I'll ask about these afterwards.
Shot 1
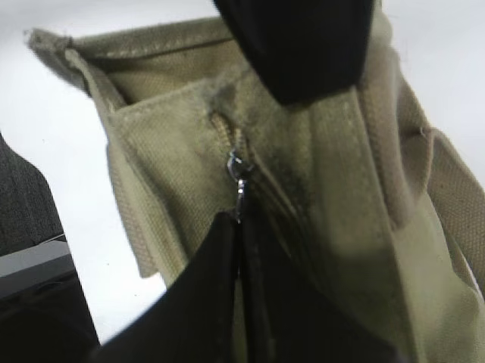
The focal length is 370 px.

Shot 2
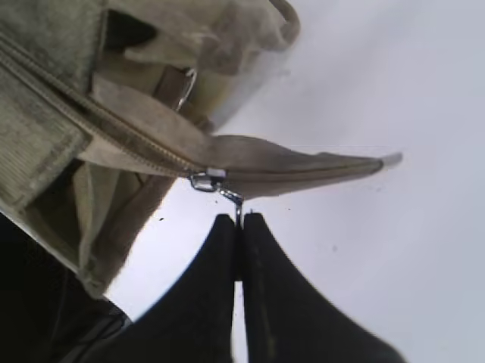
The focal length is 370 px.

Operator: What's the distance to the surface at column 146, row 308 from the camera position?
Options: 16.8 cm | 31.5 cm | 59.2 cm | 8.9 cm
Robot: 31.5 cm
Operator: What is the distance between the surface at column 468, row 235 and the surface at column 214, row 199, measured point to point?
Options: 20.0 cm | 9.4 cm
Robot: 20.0 cm
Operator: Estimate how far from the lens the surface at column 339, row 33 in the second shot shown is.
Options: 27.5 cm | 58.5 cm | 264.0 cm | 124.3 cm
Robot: 27.5 cm
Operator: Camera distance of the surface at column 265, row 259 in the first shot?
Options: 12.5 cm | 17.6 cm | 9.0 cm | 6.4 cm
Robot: 9.0 cm
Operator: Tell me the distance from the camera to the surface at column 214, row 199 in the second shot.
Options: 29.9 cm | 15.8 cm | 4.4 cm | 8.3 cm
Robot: 29.9 cm
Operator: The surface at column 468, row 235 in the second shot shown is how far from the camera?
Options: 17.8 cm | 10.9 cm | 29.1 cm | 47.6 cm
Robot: 29.1 cm
